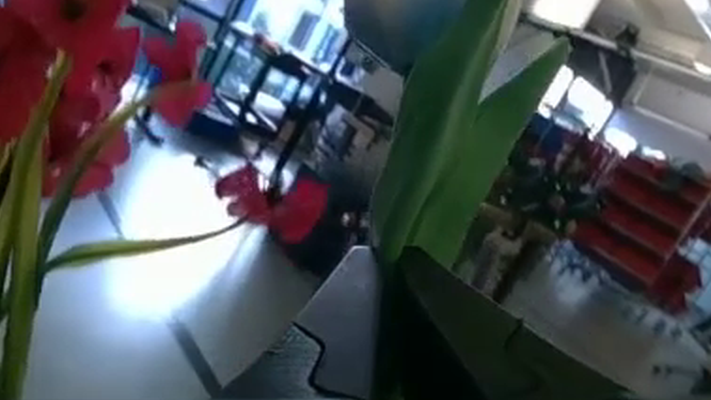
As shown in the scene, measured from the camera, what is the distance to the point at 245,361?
2.298 metres

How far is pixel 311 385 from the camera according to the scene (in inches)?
2.38

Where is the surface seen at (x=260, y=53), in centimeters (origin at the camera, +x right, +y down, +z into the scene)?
(-72.6, -112.1, 459.5)

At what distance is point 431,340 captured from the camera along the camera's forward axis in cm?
7.8

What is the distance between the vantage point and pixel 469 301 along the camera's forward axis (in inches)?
3.22

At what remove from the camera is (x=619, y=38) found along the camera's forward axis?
4.813m

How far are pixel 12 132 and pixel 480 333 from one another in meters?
0.117

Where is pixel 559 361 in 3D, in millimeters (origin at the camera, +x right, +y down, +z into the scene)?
(22, 17, 67)

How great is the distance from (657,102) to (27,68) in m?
5.712

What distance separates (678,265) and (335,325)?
6015 mm

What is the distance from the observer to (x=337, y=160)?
351.5cm

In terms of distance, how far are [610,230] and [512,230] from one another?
316.7 cm

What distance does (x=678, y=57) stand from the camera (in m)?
4.850

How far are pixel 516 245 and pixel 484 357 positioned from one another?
321.2cm

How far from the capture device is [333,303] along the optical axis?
0.262 feet

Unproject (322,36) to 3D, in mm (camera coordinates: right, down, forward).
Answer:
(-258, -1274, 4692)

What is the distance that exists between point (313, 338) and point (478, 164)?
0.189 feet

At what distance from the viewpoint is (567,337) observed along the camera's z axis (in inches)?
168.79
